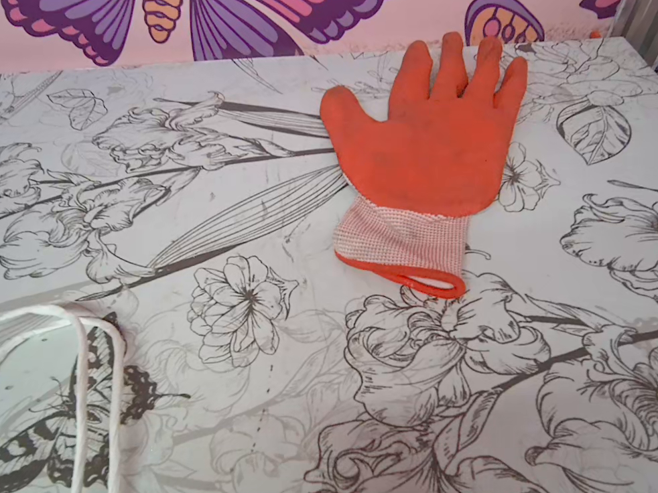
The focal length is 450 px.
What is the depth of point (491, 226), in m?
0.250
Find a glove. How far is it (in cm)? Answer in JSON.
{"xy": [422, 163], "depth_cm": 26.7}
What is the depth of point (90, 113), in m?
0.342
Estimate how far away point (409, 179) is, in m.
0.260
